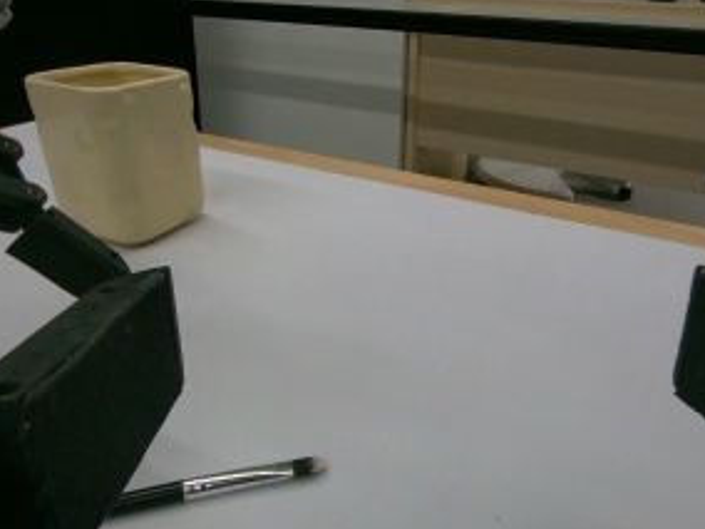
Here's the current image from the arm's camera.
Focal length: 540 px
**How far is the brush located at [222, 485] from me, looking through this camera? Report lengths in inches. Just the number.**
8.1

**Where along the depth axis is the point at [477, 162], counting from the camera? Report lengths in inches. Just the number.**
81.3

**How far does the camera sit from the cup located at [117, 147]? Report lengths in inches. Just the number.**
13.4

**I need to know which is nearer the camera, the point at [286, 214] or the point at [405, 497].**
point at [405, 497]

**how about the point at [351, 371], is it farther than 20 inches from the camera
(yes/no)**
No.

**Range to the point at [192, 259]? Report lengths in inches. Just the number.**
14.4

